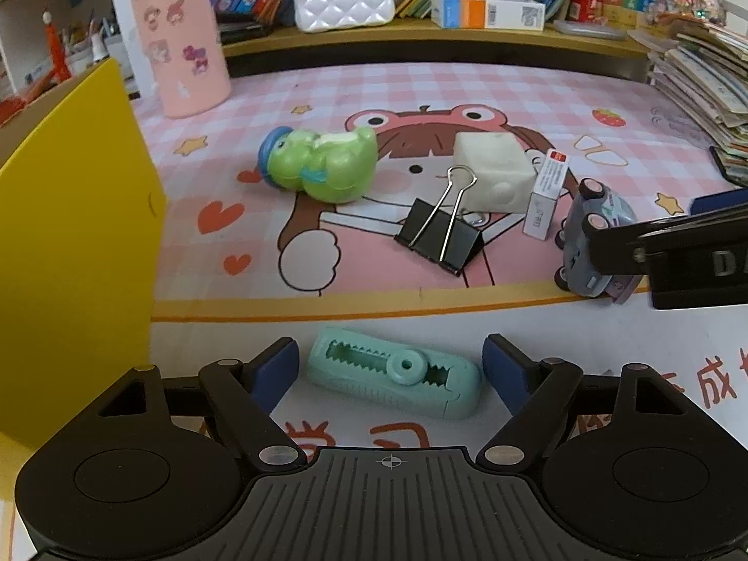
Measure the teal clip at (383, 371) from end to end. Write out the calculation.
Physical span ≈ 6.7 cm
Opposite edges: (310, 355), (479, 394)
Span in the image = √((479 − 310)² + (394 − 355)²) = 173 px
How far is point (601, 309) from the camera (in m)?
0.171
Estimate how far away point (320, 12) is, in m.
0.395
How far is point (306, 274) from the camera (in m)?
0.195
